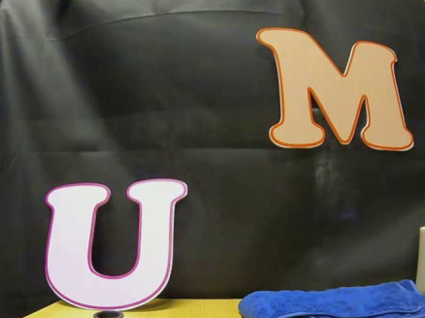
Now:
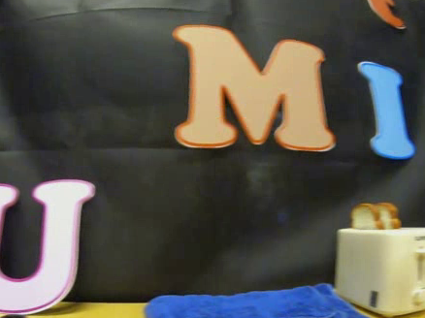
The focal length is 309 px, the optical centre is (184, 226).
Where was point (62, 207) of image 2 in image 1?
[157, 206]
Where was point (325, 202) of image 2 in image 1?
[407, 200]
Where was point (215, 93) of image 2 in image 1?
[303, 95]
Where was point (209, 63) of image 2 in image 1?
[293, 65]
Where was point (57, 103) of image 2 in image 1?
[147, 104]
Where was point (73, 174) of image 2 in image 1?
[166, 173]
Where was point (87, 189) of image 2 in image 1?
[181, 188]
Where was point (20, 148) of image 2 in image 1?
[110, 149]
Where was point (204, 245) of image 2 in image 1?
[295, 243]
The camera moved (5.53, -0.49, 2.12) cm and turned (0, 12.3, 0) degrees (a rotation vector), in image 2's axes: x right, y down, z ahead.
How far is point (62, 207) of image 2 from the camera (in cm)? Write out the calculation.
Same point in image 1: (157, 206)
Lens distortion: too large to triangulate
Estimated depth ≈ 58.7 cm
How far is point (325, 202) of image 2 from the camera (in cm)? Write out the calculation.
Same point in image 1: (407, 200)
Lens distortion: too large to triangulate
Estimated depth ≈ 65.4 cm
